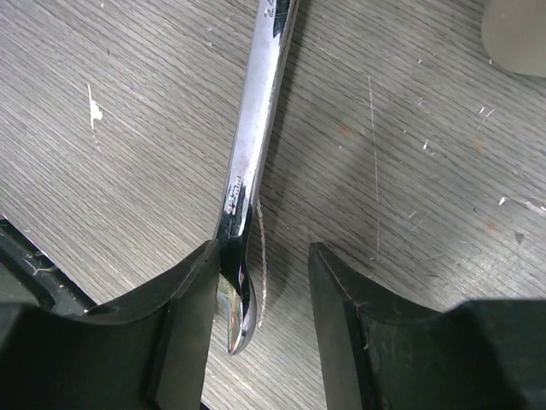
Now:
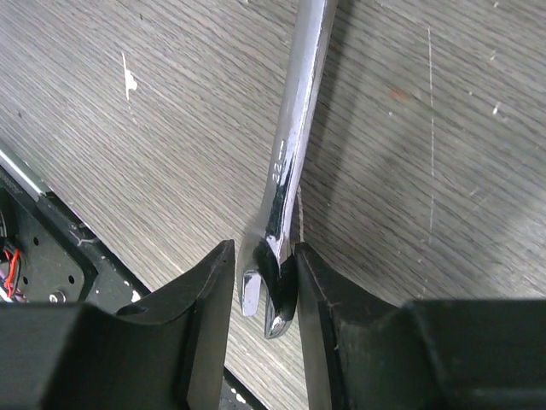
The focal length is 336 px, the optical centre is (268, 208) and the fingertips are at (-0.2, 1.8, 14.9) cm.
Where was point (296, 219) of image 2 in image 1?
[258, 242]
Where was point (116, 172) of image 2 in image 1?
[78, 200]
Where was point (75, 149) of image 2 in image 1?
[34, 176]
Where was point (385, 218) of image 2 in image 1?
[338, 239]
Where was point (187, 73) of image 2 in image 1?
[153, 105]
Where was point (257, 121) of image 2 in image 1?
[220, 152]
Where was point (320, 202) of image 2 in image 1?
[280, 226]
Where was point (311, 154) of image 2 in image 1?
[271, 182]
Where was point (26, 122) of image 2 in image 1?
out of view
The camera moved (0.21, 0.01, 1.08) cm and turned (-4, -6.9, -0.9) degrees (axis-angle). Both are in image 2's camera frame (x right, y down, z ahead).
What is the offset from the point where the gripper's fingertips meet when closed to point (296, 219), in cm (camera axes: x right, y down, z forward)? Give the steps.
Same point in image 1: (258, 242)
Lens distortion: small
With the camera's turn undone = (258, 242) rotated by (4, 6.9, 0.9) degrees = (298, 219)
Shift in x = 298 - 296 = 2 px, too small to triangulate
Depth ≈ 15.0 cm
Right of the camera = (x - centre x) × depth / focal length = (296 - 268) × 15.0 / 336 = 1.2 cm
Down from the camera = (y - centre y) × depth / focal length = (219 - 208) × 15.0 / 336 = 0.5 cm
From the fingertips = (right, down, depth) - fingertips = (1.2, 0.5, 15.0) - (-0.2, 1.8, 14.9) = (1.4, -1.3, 0.1) cm
Between the fingers? maybe
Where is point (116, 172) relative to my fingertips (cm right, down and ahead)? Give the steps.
Same point in image 1: (78, 200)
Lens distortion: small
With the camera's turn undone = (78, 200) rotated by (4, 6.9, 0.9) degrees = (128, 175)
Shift in x = 128 - 116 = 12 px
Pixels from centre = 128 - 268 = -140 px
Depth = (focal length × move right - pixels from centre × move ahead) / shift = (336 × 0.21 - (-140) × 1.08) / 12 = (70.56 - (-151.2)) / 12 = 221.76 / 12 = 18.5 cm
Right of the camera = (x - centre x) × depth / focal length = (116 - 268) × 18.5 / 336 = -8.4 cm
Down from the camera = (y - centre y) × depth / focal length = (172 - 208) × 18.5 / 336 = -2.0 cm
From the fingertips = (right, down, depth) - fingertips = (-8.4, -2.0, 18.5) - (-0.2, 1.8, 14.9) = (-8.2, -3.8, 3.6) cm
Between the fingers? no
